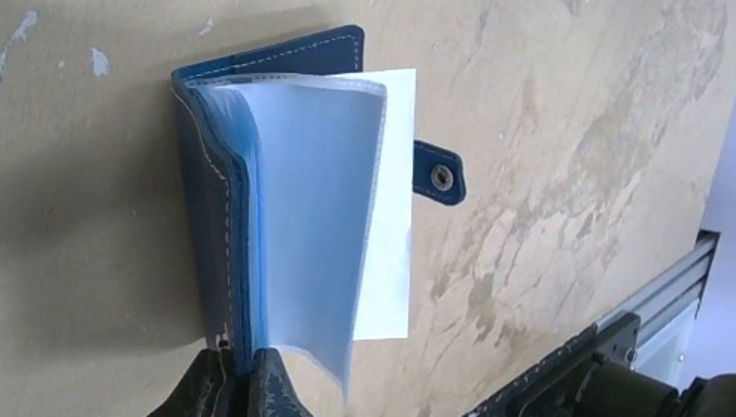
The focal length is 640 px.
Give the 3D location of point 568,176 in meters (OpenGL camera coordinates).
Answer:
(0.121, 0.019, -0.419)

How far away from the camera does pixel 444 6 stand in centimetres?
28.0

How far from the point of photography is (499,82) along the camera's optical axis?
1.079 feet

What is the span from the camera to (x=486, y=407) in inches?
16.50

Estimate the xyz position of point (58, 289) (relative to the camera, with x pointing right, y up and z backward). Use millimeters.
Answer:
(-90, -24, -175)

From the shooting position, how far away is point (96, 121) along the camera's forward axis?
0.566 feet

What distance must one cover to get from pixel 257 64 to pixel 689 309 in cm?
65.8

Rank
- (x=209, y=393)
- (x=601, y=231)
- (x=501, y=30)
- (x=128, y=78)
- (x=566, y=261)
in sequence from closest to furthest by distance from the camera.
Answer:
(x=209, y=393) < (x=128, y=78) < (x=501, y=30) < (x=566, y=261) < (x=601, y=231)

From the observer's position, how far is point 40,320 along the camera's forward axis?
17.3cm

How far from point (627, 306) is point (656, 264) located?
6.2 centimetres

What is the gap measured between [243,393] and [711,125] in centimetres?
60.8

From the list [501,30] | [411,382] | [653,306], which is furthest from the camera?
[653,306]

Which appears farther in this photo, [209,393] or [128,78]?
[128,78]

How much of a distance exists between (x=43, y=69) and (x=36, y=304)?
0.216 ft

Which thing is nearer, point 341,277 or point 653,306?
point 341,277

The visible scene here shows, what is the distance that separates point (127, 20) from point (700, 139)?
21.78 inches

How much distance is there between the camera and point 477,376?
1.320 ft

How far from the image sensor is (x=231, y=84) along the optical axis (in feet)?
0.56

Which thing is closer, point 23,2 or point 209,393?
point 209,393

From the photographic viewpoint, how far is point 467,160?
324 millimetres

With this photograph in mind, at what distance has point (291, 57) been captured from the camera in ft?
0.67

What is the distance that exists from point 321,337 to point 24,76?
10.2 cm

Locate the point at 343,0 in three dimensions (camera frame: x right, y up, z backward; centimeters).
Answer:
(-1.0, 7.4, -23.4)
